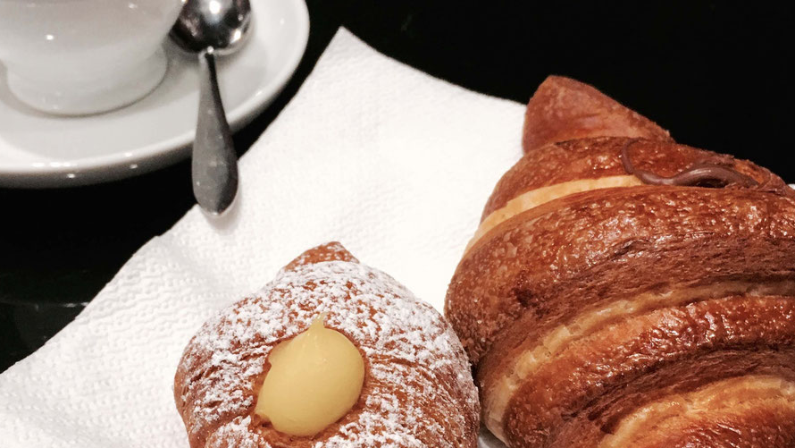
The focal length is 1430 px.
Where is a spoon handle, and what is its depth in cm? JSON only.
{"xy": [213, 146], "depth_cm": 45.5}
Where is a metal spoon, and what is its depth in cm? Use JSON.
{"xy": [212, 38], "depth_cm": 50.0}
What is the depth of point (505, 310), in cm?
38.1
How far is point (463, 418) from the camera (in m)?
0.374
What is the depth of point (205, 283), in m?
0.426
